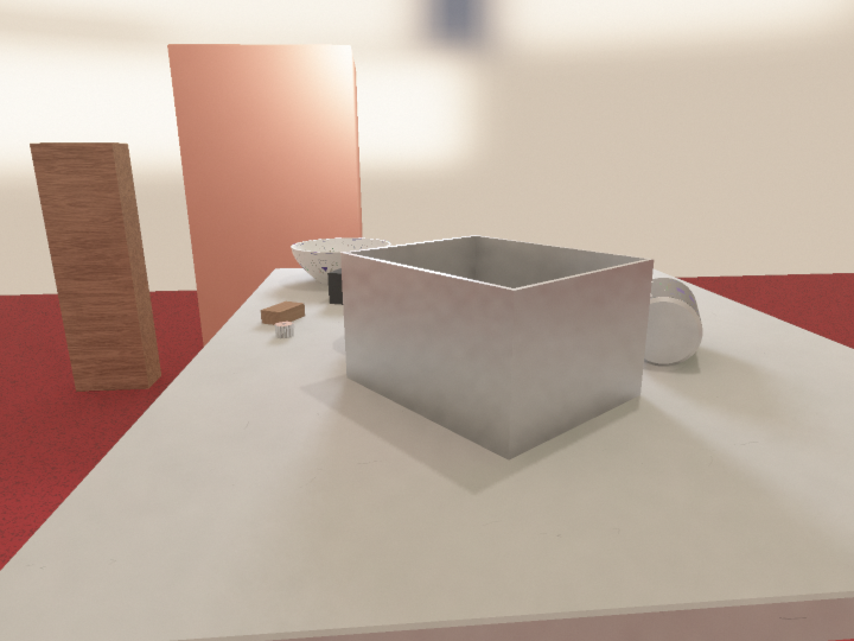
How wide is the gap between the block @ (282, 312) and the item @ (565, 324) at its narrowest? 0.213 m
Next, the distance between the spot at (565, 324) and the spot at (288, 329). 0.386 m
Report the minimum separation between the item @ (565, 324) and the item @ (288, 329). 0.159 m
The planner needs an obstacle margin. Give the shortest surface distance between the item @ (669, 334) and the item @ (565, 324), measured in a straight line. 0.064 m
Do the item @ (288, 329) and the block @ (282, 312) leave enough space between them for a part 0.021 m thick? Yes
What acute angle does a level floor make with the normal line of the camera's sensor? 16°
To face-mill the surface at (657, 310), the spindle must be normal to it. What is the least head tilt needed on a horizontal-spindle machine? 0°
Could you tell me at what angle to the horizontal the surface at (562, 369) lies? 90°
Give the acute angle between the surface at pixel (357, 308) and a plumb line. 0°
